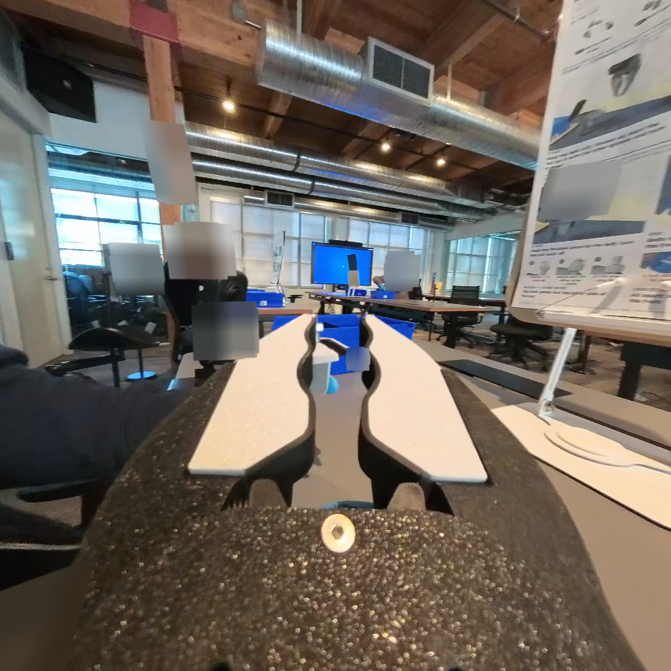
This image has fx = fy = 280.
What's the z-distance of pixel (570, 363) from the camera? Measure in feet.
12.3 feet
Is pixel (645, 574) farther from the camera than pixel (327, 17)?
nope
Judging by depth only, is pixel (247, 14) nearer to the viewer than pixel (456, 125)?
yep
